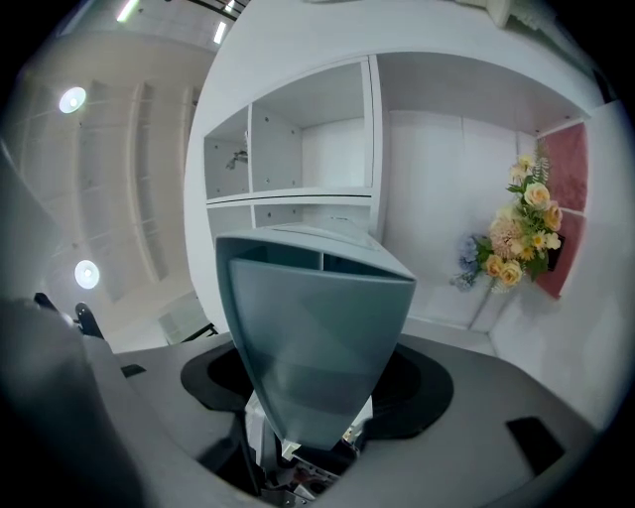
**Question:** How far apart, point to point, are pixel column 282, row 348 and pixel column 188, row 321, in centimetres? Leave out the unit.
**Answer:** 572.3

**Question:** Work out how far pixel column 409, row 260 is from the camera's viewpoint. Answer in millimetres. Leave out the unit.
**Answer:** 460

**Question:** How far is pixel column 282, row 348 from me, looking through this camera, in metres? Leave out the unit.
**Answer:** 0.070

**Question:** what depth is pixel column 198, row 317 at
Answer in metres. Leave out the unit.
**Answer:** 3.947

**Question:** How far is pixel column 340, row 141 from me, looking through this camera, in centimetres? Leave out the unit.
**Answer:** 43.5

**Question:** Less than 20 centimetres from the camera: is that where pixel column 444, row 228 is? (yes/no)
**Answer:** no

